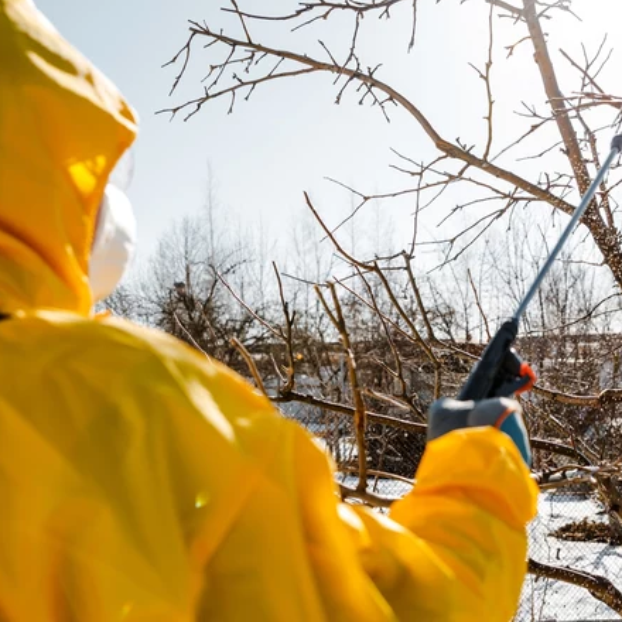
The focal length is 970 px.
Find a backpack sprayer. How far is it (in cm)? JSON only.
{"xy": [499, 348], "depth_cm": 143.7}
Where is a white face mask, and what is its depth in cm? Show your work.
Pixel: (112, 242)
Edge pixels: (102, 298), (119, 188)
Size in pixels = sqrt((119 - 102)^2 + (298 - 188)^2) = 111 px
Actual size ≈ 12.7 cm
Distance = focal length * actual size / size in pixels = 970 * 12.7 / 111 = 111.0 cm
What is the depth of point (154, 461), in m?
0.823
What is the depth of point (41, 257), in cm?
97.4
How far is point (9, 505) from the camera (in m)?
0.783
